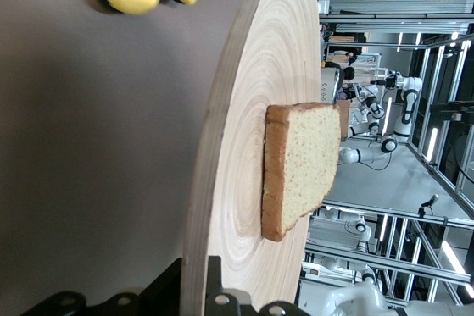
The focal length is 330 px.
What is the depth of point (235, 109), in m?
0.167
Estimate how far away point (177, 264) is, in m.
0.151
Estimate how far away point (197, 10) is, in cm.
40.7
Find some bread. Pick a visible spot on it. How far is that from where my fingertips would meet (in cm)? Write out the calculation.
Where the fingertips would meet: at (193, 275), depth ≈ 16.4 cm
Bread: at (303, 130), depth ≈ 23.0 cm
Forward = object depth - fingertip depth = 23.0 - 16.4 = 6.6 cm
Right of the fingertips ≈ 7.2 cm
Down from the fingertips ≈ -7.6 cm
Total distance = √(forward² + right² + down²) = √(6.6² + 7.2² + (-7.6)²) = 12.4 cm
